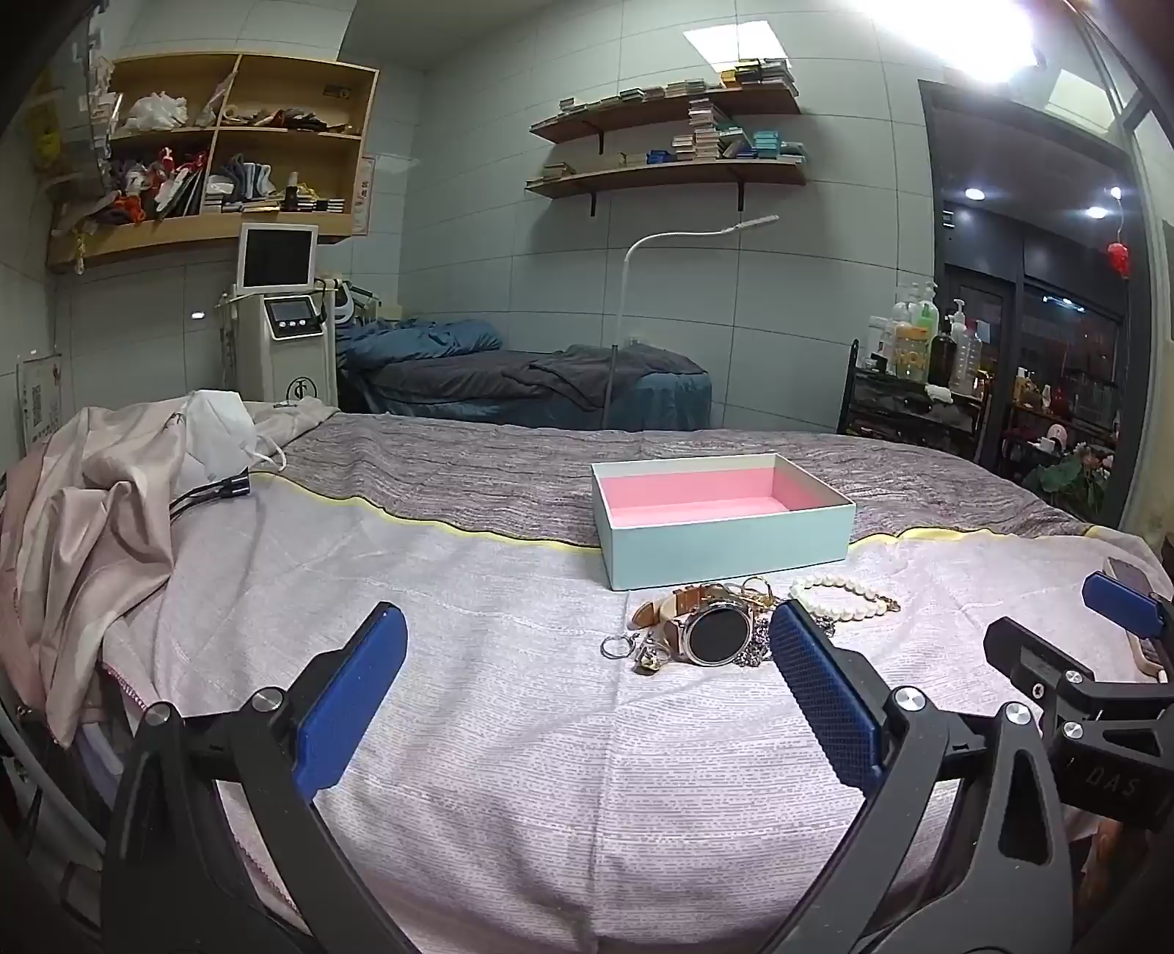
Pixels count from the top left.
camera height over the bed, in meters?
0.177
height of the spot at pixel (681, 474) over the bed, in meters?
0.039
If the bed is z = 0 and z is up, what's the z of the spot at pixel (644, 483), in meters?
0.028
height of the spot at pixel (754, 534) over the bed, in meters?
0.046
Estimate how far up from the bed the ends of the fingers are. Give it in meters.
0.102
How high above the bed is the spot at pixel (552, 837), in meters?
0.000
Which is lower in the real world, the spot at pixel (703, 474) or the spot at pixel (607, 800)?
spot at pixel (607, 800)
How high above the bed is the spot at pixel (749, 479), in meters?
0.038
